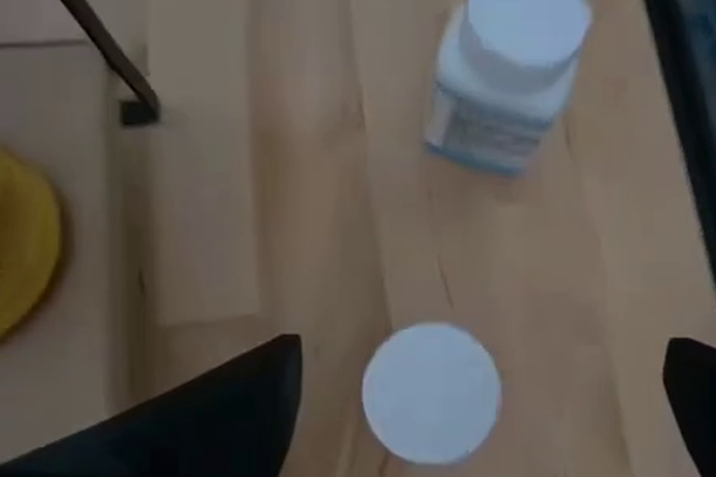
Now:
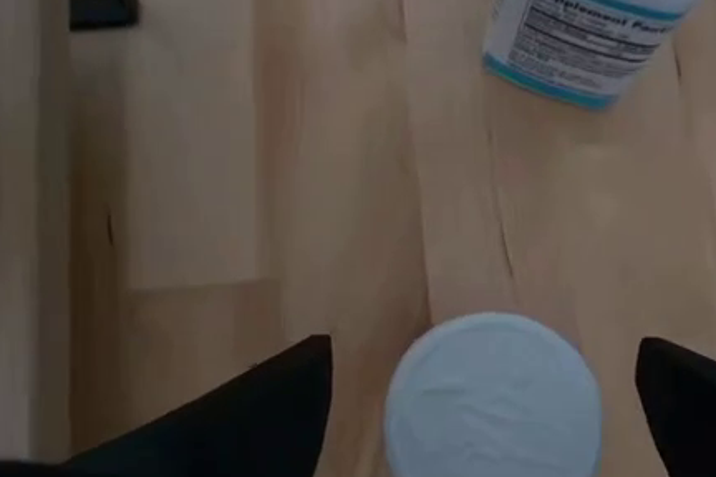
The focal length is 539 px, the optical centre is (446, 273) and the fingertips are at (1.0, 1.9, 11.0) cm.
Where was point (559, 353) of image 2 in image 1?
[470, 349]
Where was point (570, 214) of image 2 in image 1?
[491, 253]
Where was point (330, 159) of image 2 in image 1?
[311, 219]
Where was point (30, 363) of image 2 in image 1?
[107, 382]
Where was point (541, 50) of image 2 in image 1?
[463, 139]
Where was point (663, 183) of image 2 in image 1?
[560, 229]
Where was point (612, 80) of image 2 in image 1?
[516, 158]
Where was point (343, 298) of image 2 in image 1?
[326, 323]
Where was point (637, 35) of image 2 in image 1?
[525, 132]
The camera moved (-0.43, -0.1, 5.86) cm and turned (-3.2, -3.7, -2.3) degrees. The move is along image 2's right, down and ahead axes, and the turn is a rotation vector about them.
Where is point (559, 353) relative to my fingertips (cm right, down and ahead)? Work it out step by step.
Same point in image 1: (470, 349)
Lens distortion: small
Corrected for the turn = (470, 349) rotated by (3.2, 3.7, 2.3) degrees = (502, 320)
Disparity in x = 502 − 559 = -57 px
Pixels from centre = 502 − 446 = 56 px
Depth = (focal length × move right − pixels from centre × move ahead) / disparity = (539 × (-0.43) − 56 × 5.86) / (-57) = (-231.77 − 328.16) / (-57) = -559.93 / (-57) = 9.8 cm
Right of the camera = (x − centre x) × depth / focal length = (559 − 446) × 9.8 / 539 = 2.1 cm
Down from the camera = (y − centre y) × depth / focal length = (353 − 273) × 9.8 / 539 = 1.5 cm
From the fingertips = (right, down, depth) − fingertips = (2.1, 1.5, 9.8) − (1.0, 1.9, 11.0) = (1.1, -0.4, -1.2) cm
Between the fingers? yes
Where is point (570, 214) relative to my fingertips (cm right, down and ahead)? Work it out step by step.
Same point in image 1: (491, 253)
Lens distortion: small
Corrected for the turn = (491, 253) rotated by (3.2, 3.7, 2.3) degrees = (528, 225)
Disparity in x = 528 − 570 = -42 px
Pixels from centre = 528 − 446 = 82 px
Depth = (focal length × move right − pixels from centre × move ahead) / disparity = (539 × (-0.43) − 82 × 5.86) / (-42) = (-231.77 − 480.52) / (-42) = -712.29 / (-42) = 17.0 cm
Right of the camera = (x − centre x) × depth / focal length = (570 − 446) × 17.0 / 539 = 3.9 cm
Down from the camera = (y − centre y) × depth / focal length = (214 − 273) × 17.0 / 539 = -1.9 cm
From the fingertips = (right, down, depth) − fingertips = (3.9, -1.9, 17.0) − (1.0, 1.9, 11.0) = (2.9, -3.8, 6.0) cm
Between the fingers? no
